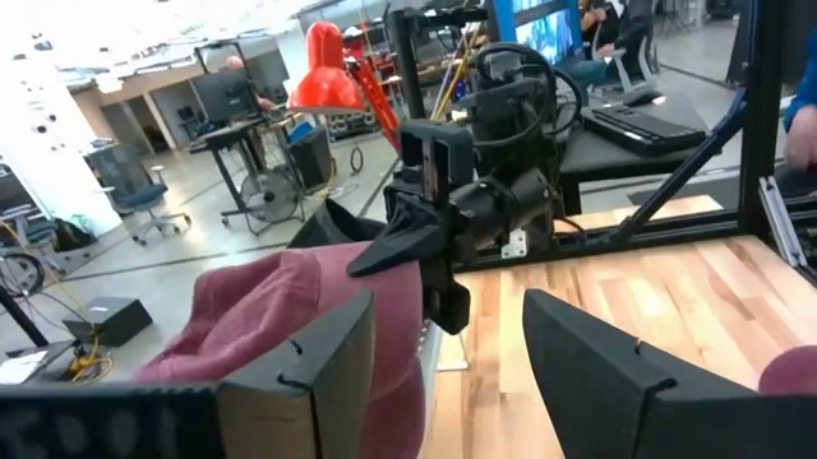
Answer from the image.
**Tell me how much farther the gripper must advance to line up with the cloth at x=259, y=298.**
16.0 centimeters in the pointing direction.

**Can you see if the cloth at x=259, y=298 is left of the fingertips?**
Yes

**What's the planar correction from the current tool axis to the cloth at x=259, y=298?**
Move 11.8 centimeters to the left and 8.7 centimeters down.

